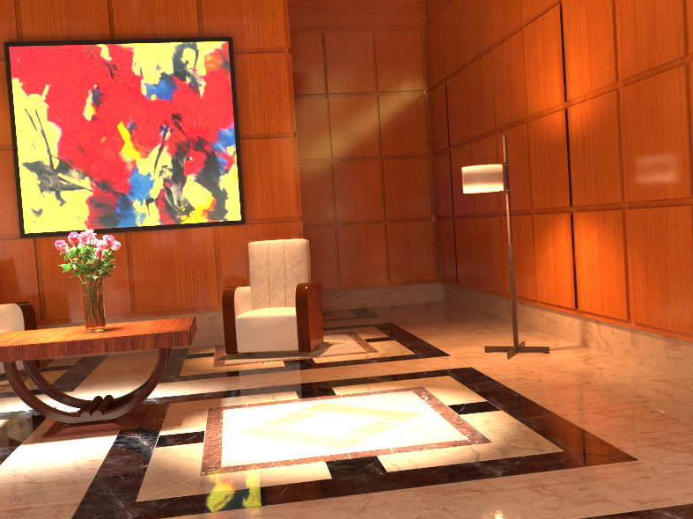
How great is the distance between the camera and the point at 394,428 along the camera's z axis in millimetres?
4001

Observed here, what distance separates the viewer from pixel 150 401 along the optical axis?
5079 millimetres

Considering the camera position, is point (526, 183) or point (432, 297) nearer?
point (526, 183)

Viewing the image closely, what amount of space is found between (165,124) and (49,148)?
104cm

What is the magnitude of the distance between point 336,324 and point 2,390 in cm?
356

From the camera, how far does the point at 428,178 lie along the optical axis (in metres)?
9.88

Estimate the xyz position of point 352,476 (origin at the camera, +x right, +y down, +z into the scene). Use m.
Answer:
(0.03, 0.92, 3.29)

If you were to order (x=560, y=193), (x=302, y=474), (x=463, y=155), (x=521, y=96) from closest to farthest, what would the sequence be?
(x=302, y=474)
(x=560, y=193)
(x=521, y=96)
(x=463, y=155)

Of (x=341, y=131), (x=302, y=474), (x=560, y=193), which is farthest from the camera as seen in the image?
(x=341, y=131)

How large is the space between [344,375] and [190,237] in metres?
2.52

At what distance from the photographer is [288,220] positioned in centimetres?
747

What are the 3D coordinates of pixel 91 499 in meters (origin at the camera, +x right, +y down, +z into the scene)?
(-1.05, 0.99, 3.24)

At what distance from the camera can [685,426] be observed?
369 cm

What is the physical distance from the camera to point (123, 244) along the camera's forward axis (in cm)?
723

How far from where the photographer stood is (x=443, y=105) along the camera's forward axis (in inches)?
364

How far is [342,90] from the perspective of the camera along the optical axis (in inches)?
381

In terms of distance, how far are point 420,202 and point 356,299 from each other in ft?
4.83

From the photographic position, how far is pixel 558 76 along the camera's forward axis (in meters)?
6.03

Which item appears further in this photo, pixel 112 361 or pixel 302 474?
pixel 112 361

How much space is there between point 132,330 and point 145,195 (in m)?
2.91

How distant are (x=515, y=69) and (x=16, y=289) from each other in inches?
193

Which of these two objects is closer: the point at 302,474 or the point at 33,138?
the point at 302,474

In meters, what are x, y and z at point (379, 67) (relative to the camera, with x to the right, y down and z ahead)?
(0.41, -2.40, 9.73)
